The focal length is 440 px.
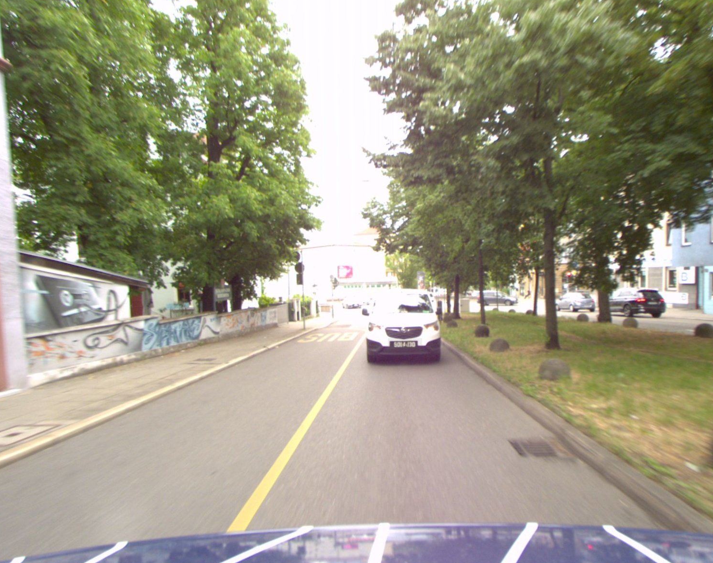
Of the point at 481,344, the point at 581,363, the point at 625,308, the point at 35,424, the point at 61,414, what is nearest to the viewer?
the point at 35,424

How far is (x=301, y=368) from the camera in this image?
10.9 meters

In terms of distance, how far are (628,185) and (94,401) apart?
40.1ft

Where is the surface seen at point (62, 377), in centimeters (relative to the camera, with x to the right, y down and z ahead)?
(-584, 194, 913)

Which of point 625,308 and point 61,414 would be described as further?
point 625,308

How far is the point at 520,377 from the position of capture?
22.5 feet

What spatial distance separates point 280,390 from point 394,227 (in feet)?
53.3

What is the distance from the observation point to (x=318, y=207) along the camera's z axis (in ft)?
67.6

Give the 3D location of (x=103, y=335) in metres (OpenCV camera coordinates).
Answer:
(-5.81, 1.27, 10.52)

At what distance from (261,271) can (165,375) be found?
12131mm

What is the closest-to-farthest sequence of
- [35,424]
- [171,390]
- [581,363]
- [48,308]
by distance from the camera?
[35,424], [581,363], [171,390], [48,308]

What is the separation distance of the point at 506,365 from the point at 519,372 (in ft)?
2.64

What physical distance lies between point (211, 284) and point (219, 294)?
99 cm

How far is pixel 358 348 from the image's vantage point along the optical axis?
14.5 metres

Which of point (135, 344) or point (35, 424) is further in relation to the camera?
point (135, 344)

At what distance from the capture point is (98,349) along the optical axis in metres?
10.4

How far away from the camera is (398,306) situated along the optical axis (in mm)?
13256

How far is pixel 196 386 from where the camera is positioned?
9155 mm

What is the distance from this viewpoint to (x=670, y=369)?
6.60 metres

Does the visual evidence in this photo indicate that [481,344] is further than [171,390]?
Yes

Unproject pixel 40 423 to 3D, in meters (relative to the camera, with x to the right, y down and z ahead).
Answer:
(-4.41, 2.02, 6.38)

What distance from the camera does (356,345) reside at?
15.4 meters

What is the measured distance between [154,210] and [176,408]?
9071 mm
